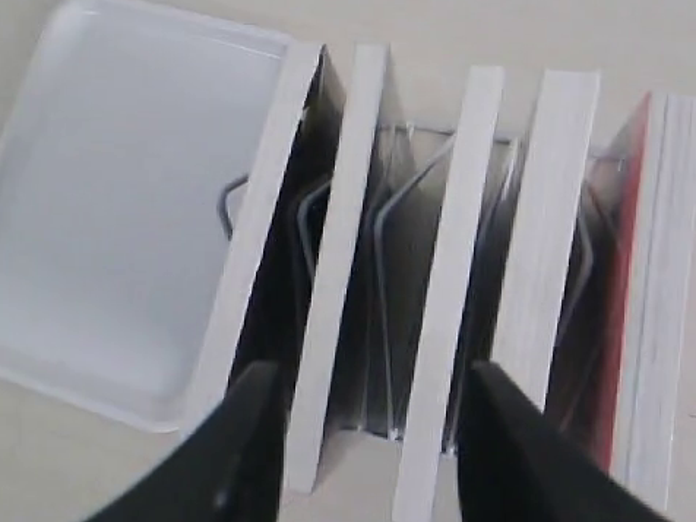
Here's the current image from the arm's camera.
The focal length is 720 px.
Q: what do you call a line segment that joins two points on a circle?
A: it's called a chord.
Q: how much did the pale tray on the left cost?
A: can't tell from the photo
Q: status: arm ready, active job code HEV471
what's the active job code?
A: it's HEV471
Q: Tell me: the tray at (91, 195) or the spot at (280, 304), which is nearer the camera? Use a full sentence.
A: The nearer to the camera, of the tray at (91, 195) and the spot at (280, 304), is the spot at (280, 304).
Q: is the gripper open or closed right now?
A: it's open, with a gap between its two dark fingers.
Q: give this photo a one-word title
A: rack
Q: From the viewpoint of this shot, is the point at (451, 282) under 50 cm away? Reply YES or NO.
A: YES
